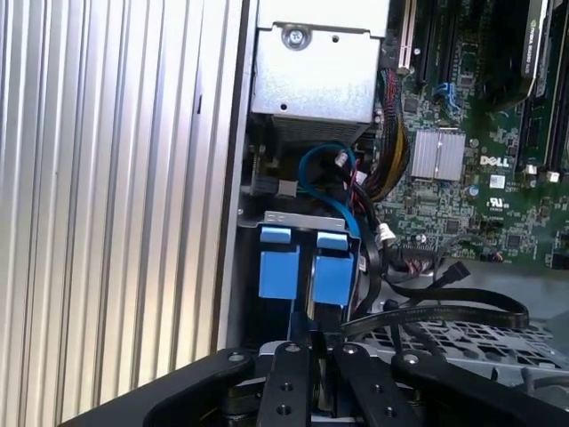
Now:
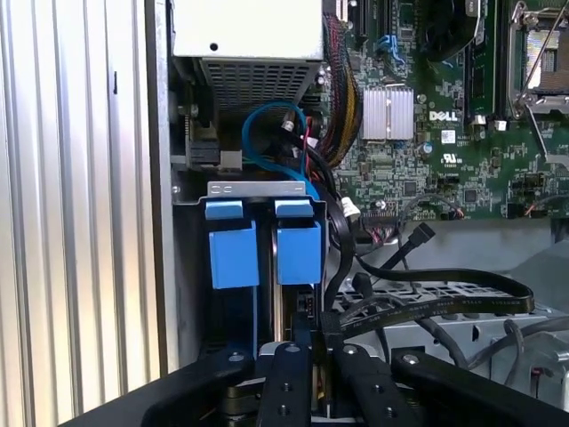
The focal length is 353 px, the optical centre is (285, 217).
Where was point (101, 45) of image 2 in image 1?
[192, 73]
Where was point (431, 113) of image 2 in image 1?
[482, 157]
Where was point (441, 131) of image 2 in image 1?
[490, 175]
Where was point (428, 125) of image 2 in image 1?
[478, 169]
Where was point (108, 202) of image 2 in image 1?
[181, 205]
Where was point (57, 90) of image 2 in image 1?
[153, 108]
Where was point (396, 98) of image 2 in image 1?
[448, 141]
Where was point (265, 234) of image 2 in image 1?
[306, 257]
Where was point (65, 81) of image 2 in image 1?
[160, 101]
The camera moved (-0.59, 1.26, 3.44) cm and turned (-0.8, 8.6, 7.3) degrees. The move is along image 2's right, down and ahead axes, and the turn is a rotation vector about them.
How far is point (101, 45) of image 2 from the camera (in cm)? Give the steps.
Match in image 1: (192, 73)
Lens distortion: small
Corrected for the turn = (192, 73) rotated by (0.8, -8.6, -7.3) degrees = (112, 76)
Parallax in y = 76 - 45 = 31 px
Pixels from centre = 76 - 217 = -141 px
Depth = (focal length * move down - pixels from centre * move ahead) / parallax = (353 * 1.26 - (-141) * 3.44) / 31 = (444.78 - (-485.04)) / 31 = 929.82 / 31 = 30.0 cm
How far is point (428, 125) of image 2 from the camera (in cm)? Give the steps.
Match in image 1: (478, 169)
Lens distortion: small
Corrected for the turn = (478, 169) rotated by (0.8, -8.6, -7.3) degrees = (407, 148)
Parallax in y = 148 - 125 = 23 px
Pixels from centre = 148 - 217 = -69 px
Depth = (focal length * move down - pixels from centre * move ahead) / parallax = (353 * 1.26 - (-69) * 3.44) / 23 = (444.78 - (-237.36)) / 23 = 682.14 / 23 = 29.7 cm
